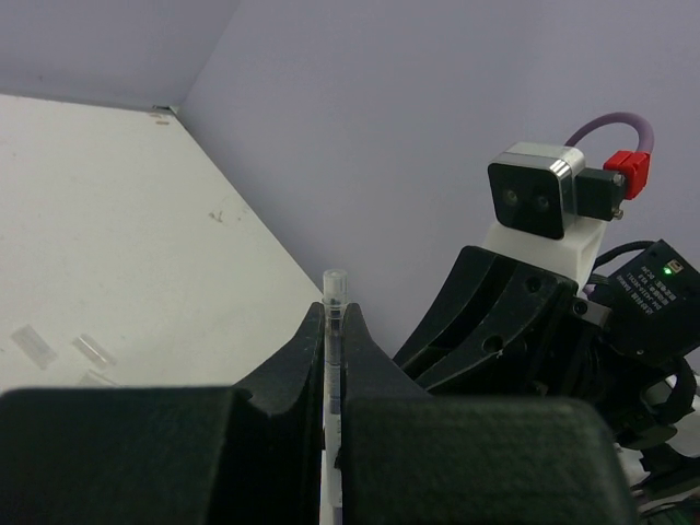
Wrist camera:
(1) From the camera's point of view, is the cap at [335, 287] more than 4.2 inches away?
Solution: Yes.
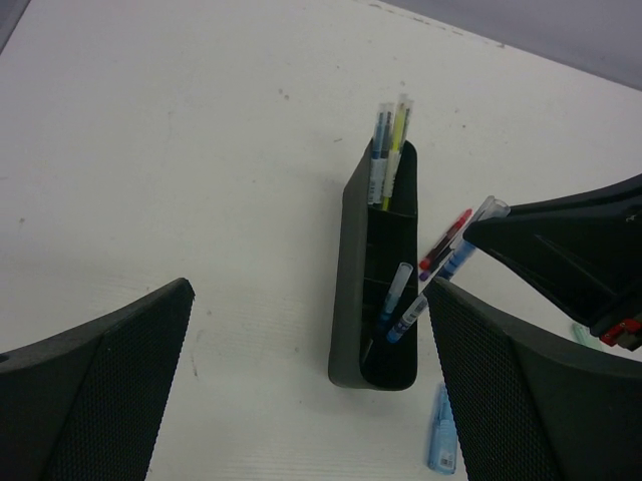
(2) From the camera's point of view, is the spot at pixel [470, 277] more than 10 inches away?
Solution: Yes.
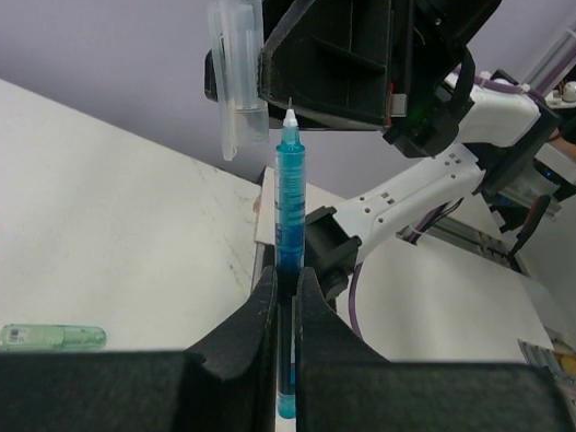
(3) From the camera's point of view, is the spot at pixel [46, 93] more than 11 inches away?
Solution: Yes.
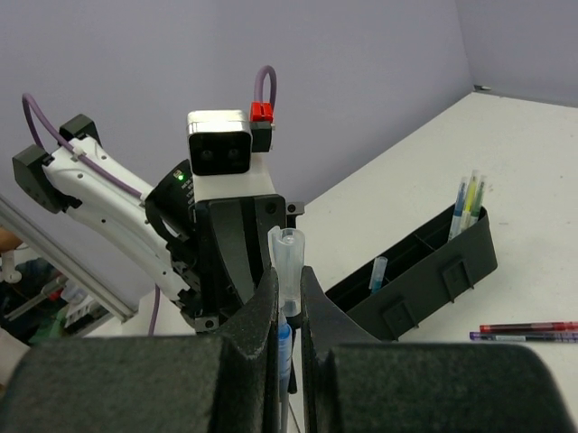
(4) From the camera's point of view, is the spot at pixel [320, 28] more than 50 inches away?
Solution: No.
